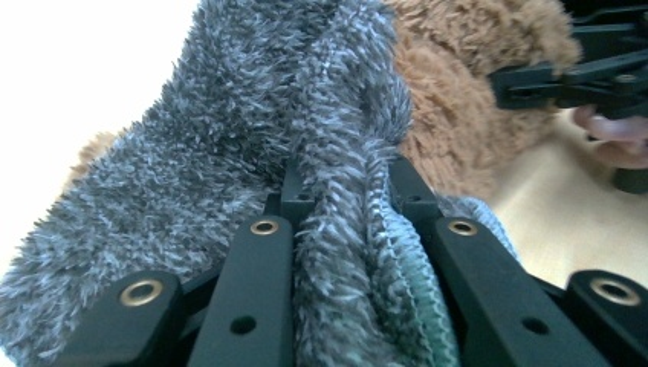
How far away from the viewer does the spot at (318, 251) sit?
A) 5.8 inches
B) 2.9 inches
B
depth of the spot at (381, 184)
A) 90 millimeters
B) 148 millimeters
A
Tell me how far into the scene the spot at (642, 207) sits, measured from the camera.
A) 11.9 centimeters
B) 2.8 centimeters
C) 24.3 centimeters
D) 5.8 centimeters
C
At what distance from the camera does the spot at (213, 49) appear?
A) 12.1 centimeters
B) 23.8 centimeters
A
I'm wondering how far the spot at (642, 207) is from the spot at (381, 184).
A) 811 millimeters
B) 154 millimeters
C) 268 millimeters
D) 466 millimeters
C
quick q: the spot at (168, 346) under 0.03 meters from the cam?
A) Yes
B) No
B
